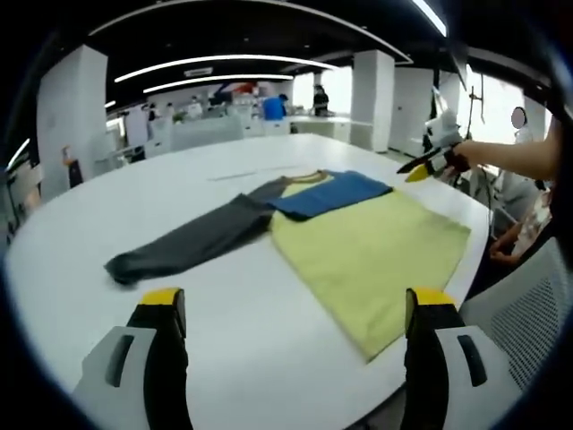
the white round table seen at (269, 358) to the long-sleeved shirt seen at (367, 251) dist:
8.0 inches
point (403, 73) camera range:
135.2 inches
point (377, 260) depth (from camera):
9.9 inches
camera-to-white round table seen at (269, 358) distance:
5.4 inches
